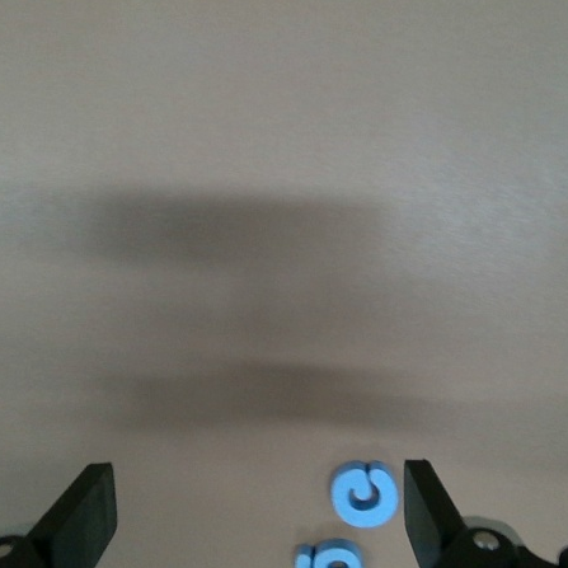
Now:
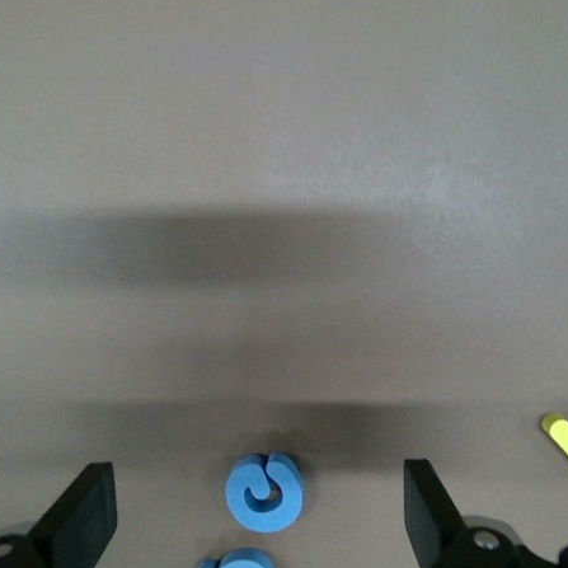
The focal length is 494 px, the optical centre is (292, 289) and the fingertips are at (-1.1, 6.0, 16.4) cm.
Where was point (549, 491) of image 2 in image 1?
out of view
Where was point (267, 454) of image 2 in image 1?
[367, 462]
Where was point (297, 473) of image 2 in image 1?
[394, 480]
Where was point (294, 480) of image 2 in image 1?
[392, 486]
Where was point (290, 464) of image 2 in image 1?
[388, 472]
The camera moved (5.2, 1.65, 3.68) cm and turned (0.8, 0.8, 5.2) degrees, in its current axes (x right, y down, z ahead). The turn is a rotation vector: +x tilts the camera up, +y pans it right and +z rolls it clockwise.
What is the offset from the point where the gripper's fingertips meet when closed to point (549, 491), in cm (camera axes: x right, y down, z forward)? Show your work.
Match in image 1: out of view, so can't triangulate
Depth by eye ≈ 19.7 cm
Right of the camera ≈ 10.4 cm
Down from the camera ≈ 8.2 cm
From the fingertips = (right, down, depth) - fingertips = (10.4, 8.2, 19.7) - (-1.1, 6.0, 16.4) = (11.5, 2.2, 3.3) cm
Between the fingers? no
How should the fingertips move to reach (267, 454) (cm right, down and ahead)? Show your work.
Match in image 1: (367, 462)
Lens distortion: small
Without the rotation = (367, 462) rotated by (-0.8, -0.8, -5.2) degrees = (376, 462)
Shift in x = 376 - 267 = 109 px
Pixels from centre = 376 - 292 = 84 px
Depth = (focal length · move right - pixels from centre · move ahead) / shift = (494 · 5.2 - 84 · 3.68) / 109 = (2568.8 - 309.12) / 109 = 2259.68 / 109 = 20.7 cm
Right of the camera = (x - centre x) · depth / focal length = (267 - 292) · 20.7 / 494 = -1.0 cm
Down from the camera = (y - centre y) · depth / focal length = (454 - 289) · 20.7 / 494 = 6.9 cm
From the fingertips = (right, down, depth) - fingertips = (-1.0, 6.9, 20.7) - (-1.1, 6.0, 16.4) = (0.1, 0.9, 4.3) cm
Between the fingers? no
